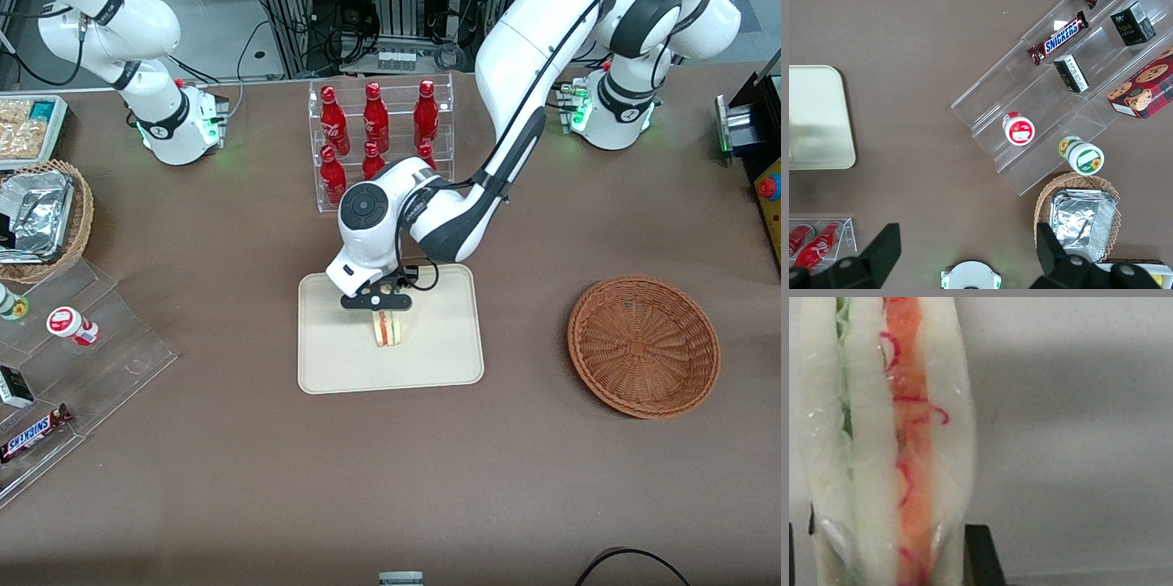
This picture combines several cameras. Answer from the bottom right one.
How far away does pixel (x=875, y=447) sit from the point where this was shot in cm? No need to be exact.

15

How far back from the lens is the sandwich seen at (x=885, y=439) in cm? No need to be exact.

15

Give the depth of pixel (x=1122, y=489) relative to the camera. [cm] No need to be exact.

24

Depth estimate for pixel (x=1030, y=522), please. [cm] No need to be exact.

24

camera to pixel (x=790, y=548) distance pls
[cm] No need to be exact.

15

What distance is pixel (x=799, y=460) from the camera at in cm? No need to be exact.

22

